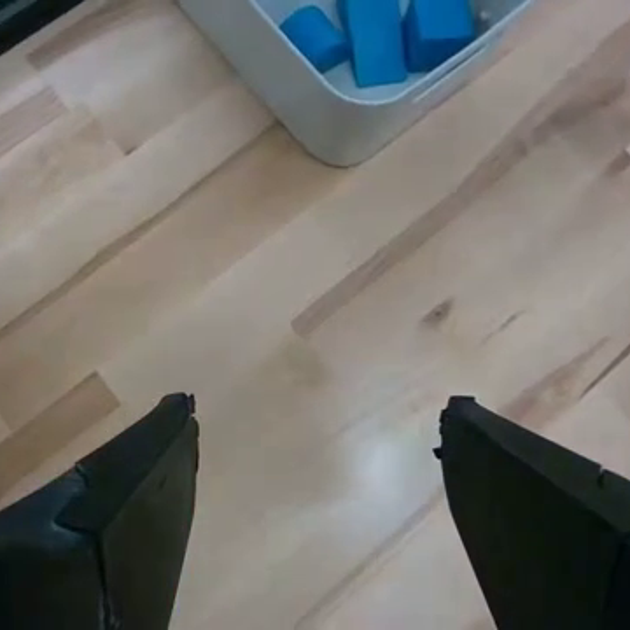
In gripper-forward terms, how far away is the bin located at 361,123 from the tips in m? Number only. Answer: 0.181
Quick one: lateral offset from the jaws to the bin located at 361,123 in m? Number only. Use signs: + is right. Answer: 0.032
